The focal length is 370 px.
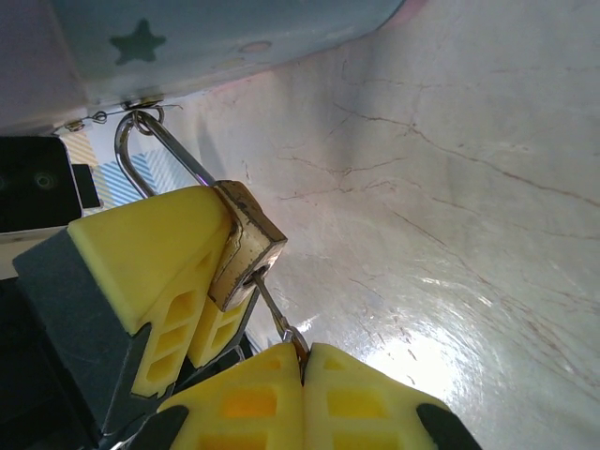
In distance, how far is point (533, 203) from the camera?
0.06 meters

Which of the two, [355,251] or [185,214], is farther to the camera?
[355,251]

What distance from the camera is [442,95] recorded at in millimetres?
70

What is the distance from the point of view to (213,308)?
0.374ft

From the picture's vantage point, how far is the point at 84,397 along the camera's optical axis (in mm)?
99

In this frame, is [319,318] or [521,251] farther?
[319,318]

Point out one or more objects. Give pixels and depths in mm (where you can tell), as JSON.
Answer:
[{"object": "thin silvery key", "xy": [281, 322]}, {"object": "small brass padlock", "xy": [246, 246], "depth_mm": 99}]

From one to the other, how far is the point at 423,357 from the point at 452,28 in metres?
0.09

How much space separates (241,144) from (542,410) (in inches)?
5.98

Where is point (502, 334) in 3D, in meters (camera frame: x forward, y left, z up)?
(0.080, -0.045, -0.024)

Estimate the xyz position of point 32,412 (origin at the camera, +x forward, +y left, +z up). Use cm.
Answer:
(10.6, 7.6, -5.4)

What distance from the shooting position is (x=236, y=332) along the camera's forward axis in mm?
141

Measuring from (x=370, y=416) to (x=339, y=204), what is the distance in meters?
0.07

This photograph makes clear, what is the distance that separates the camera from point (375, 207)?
0.340 feet

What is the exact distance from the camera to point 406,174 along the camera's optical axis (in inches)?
3.45

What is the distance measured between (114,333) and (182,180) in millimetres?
306

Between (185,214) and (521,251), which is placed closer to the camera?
(521,251)

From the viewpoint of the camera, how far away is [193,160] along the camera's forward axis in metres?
0.11
